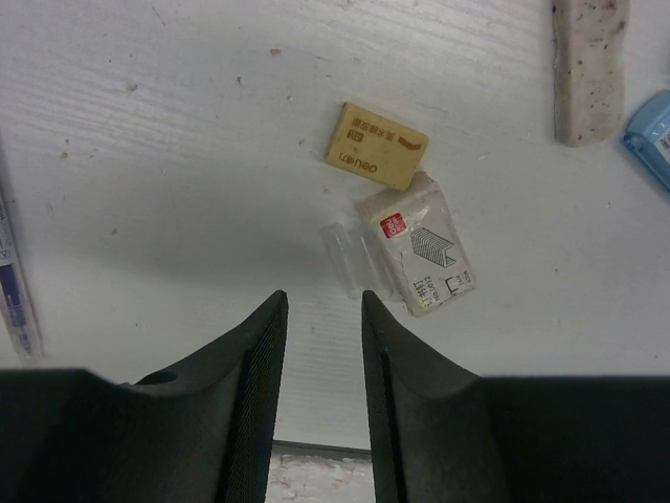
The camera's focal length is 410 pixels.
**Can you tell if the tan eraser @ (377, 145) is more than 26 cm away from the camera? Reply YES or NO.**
NO

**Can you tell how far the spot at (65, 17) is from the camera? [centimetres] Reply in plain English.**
The depth is 12.7 cm.

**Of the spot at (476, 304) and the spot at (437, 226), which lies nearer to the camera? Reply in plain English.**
The spot at (437, 226) is closer to the camera.

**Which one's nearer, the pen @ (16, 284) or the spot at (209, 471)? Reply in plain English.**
Going with the spot at (209, 471).

